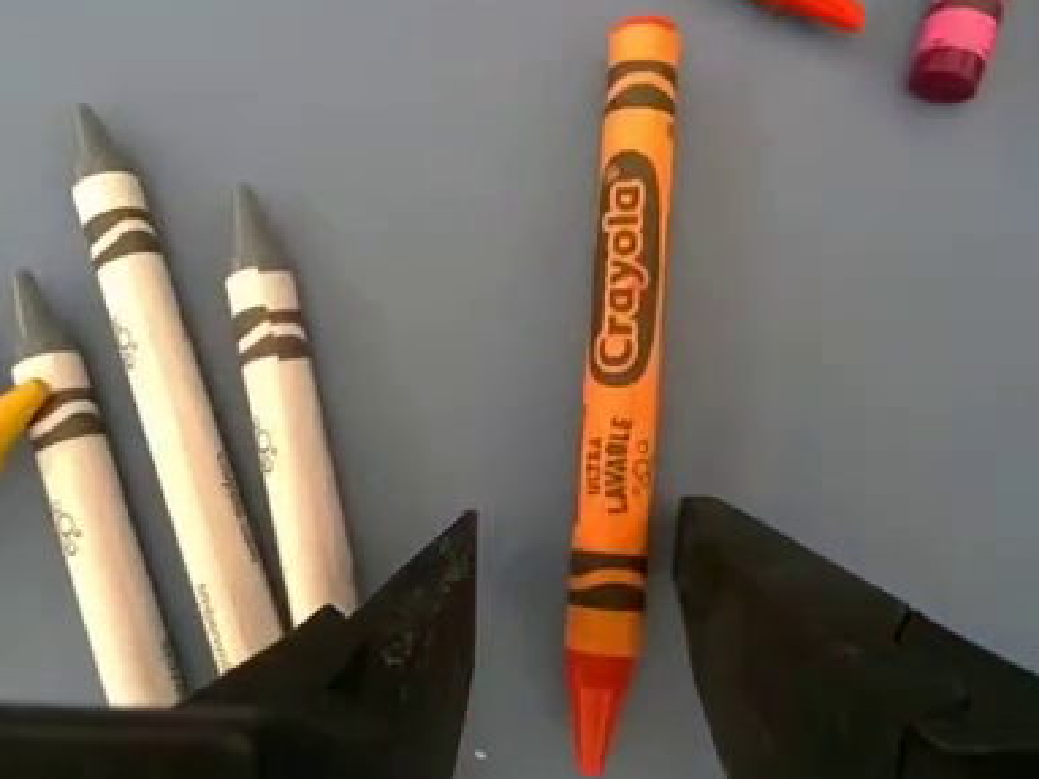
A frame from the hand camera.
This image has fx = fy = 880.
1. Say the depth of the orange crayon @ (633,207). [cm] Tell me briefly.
Seen from the camera, the orange crayon @ (633,207) lies at a depth of 10.6 cm.
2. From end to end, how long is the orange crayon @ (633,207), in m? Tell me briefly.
The overall length of the orange crayon @ (633,207) works out to 0.092 m.
